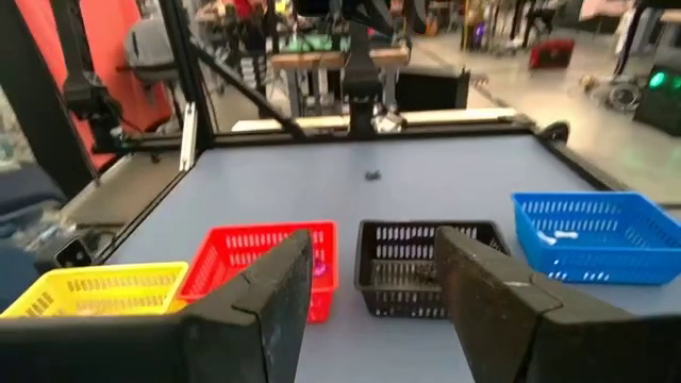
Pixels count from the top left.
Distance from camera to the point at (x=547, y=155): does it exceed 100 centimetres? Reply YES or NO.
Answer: NO
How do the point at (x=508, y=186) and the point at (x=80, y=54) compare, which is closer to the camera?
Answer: the point at (x=508, y=186)
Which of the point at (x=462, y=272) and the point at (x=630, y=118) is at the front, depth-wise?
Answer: the point at (x=462, y=272)
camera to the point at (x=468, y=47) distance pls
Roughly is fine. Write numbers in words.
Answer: four hundred four centimetres
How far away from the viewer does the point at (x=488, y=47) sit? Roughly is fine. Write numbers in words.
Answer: four hundred one centimetres
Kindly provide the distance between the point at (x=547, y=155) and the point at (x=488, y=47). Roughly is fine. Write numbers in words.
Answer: three hundred ninety-seven centimetres
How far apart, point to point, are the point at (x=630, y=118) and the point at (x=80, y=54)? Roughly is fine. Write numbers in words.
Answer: three hundred sixty-nine centimetres
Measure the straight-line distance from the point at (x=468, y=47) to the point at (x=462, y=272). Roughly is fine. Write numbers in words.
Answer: four hundred fifty-seven centimetres
